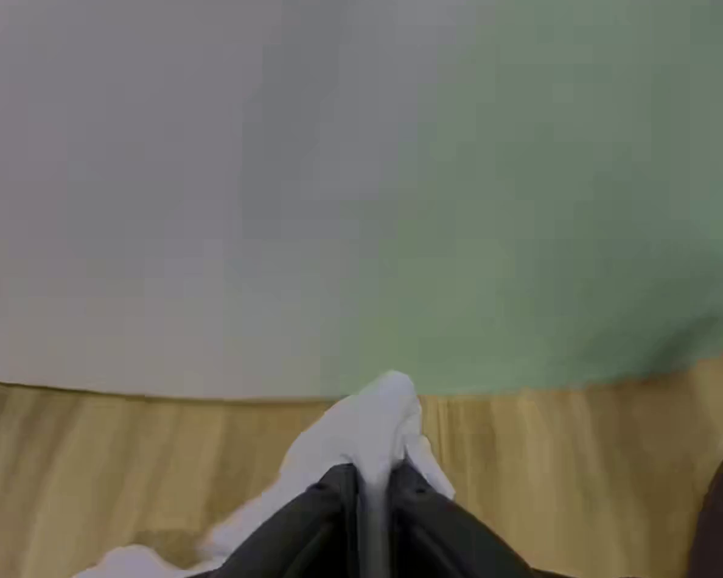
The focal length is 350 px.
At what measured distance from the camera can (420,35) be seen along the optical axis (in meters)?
0.14

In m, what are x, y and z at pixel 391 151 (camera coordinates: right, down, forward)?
(0.015, -0.075, 0.179)

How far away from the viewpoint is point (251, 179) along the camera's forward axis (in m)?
0.19

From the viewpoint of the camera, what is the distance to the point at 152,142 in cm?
17.8

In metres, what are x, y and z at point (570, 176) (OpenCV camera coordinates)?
(0.123, -0.069, 0.175)

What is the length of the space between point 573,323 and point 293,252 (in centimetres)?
21.2

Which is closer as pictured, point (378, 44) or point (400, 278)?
point (378, 44)

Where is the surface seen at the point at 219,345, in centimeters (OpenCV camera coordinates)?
(-11.7, 4.5, 26.7)

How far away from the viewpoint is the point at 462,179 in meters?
0.18

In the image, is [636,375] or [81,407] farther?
[81,407]

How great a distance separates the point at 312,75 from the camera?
0.16m

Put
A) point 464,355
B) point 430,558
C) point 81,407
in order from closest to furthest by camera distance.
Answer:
1. point 430,558
2. point 464,355
3. point 81,407

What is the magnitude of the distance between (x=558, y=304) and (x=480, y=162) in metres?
0.12

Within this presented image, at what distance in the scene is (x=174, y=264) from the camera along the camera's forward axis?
226 mm

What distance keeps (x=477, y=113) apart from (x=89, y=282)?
1.031 feet

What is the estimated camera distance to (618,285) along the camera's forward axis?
21.0 cm

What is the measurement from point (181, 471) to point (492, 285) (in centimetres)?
29.8

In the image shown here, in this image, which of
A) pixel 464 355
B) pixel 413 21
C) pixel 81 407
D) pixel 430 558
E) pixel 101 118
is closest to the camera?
pixel 430 558

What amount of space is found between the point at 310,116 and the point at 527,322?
0.20 metres

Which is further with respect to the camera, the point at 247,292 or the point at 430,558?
the point at 247,292

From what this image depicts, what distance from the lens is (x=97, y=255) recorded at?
0.22 m

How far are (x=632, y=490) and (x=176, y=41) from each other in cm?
43.1

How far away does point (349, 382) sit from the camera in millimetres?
280
